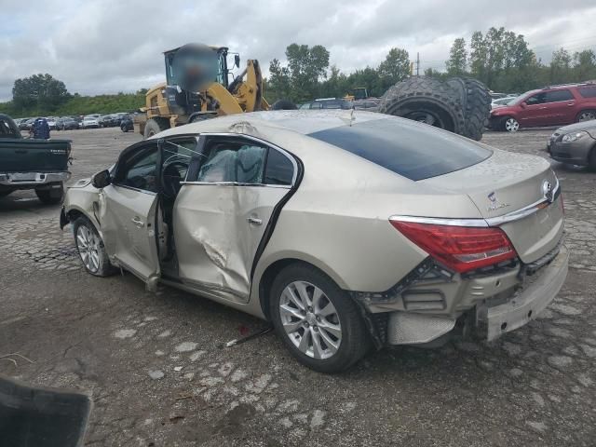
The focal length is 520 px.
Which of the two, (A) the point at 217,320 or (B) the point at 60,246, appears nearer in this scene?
(A) the point at 217,320

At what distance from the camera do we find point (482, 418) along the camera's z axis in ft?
8.85

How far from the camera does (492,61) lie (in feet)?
245

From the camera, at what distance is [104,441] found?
2721 mm

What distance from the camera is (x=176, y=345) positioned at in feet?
12.2

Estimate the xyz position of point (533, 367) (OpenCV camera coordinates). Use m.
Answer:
(1.42, 0.87, 3.14)

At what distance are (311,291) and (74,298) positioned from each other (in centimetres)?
271

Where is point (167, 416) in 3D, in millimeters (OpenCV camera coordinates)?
(-730, 1077, 2891)

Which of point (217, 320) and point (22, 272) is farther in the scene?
point (22, 272)

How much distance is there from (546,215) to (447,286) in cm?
88

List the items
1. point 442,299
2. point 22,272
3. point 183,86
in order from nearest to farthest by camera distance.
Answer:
point 442,299 < point 22,272 < point 183,86

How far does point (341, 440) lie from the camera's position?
2.61 metres

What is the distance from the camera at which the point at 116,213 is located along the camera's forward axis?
4488mm

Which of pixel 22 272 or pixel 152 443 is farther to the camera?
pixel 22 272

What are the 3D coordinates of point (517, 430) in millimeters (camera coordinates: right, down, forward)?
(1094, 1034, 2586)

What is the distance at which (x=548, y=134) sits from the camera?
55.7 ft

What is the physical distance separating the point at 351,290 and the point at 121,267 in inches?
107

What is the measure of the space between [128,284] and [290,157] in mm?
2569

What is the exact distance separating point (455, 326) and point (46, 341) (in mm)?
2983

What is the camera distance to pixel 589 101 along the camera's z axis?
1703 centimetres

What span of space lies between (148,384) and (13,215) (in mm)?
6904

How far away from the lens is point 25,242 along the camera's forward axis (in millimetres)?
6895

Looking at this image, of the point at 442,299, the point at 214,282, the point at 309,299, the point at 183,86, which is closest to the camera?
the point at 442,299
